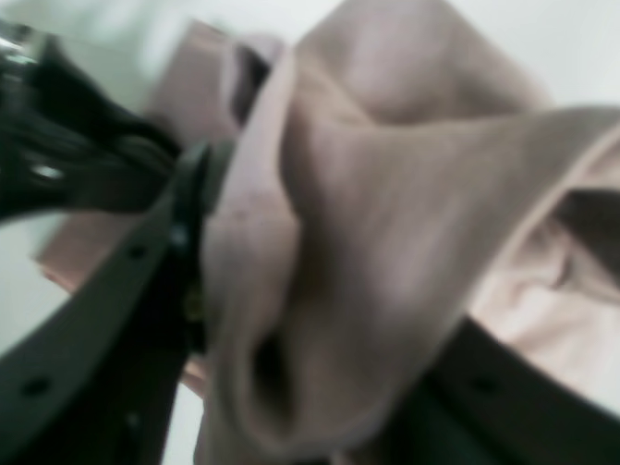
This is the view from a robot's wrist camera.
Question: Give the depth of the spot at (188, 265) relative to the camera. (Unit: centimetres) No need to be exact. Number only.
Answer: 9

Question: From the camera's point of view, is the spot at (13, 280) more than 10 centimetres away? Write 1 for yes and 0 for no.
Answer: 1

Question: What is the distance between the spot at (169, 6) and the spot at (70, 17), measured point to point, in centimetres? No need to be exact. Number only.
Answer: 6

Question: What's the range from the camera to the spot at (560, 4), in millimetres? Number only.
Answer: 268

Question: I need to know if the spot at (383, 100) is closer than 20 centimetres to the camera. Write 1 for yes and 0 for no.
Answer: 1

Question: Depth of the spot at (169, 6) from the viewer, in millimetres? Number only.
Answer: 281

